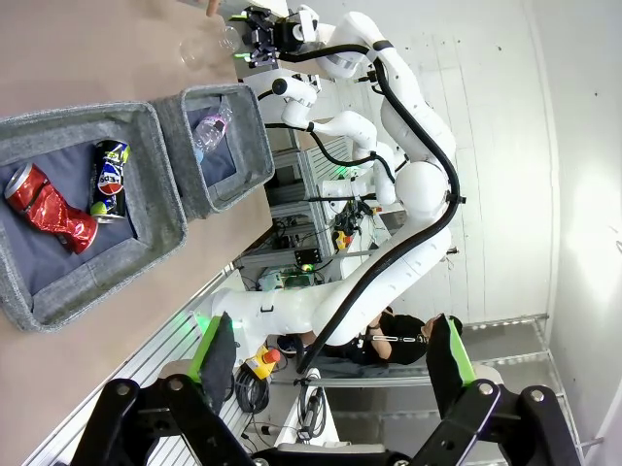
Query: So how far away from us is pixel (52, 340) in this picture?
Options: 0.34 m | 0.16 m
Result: 0.34 m
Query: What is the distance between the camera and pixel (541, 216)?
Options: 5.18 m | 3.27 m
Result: 3.27 m
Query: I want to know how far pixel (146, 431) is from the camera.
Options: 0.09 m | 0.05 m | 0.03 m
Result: 0.09 m
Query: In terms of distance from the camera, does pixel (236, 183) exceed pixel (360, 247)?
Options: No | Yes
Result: No
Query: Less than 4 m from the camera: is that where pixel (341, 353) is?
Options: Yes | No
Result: Yes
